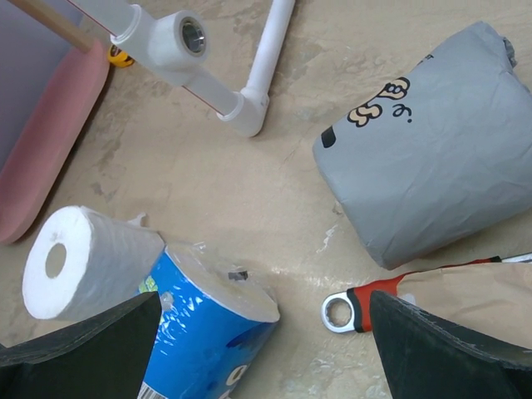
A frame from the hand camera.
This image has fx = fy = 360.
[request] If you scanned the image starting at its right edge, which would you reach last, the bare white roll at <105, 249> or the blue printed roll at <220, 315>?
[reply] The bare white roll
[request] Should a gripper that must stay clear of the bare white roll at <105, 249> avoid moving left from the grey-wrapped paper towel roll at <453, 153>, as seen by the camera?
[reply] Yes
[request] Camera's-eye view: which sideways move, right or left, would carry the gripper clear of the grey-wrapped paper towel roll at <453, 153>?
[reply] Left
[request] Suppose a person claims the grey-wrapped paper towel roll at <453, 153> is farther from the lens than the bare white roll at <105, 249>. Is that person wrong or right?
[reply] Wrong
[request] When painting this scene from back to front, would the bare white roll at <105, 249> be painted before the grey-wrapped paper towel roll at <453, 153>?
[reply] Yes
